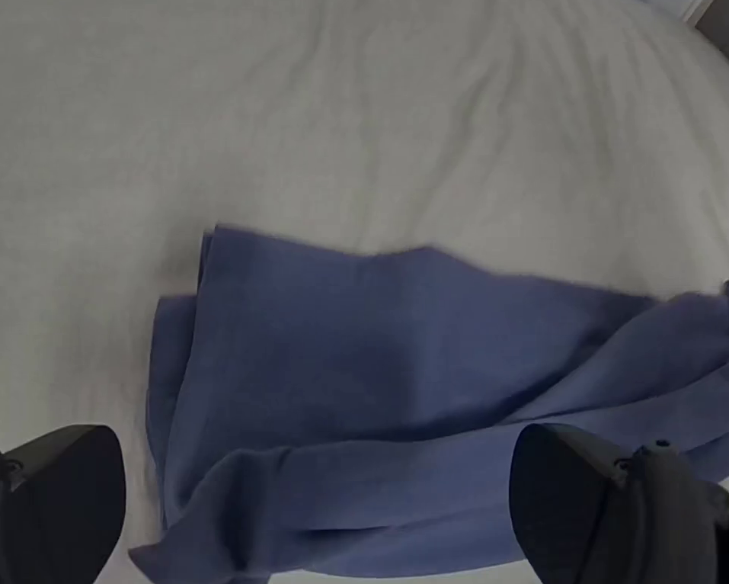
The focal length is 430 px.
Comparing the point at <426, 471> and the point at <138, 83>, the smaller distance from the camera belongs to the point at <426, 471>.
Depth comparison of the point at <4, 258> and the point at <692, 123>: the farther is the point at <692, 123>.
The 3D distance between the point at <138, 83> and the point at <426, 471> comes to 279 mm.
The point at <356, 260> lies at roughly 230 mm from the camera.
The point at <495, 426> sits 214 mm from the camera.
The camera is separated from the point at <235, 165> by 230 mm.
The point at <4, 258> lies at a distance from the point at <356, 260> of about 187 mm.
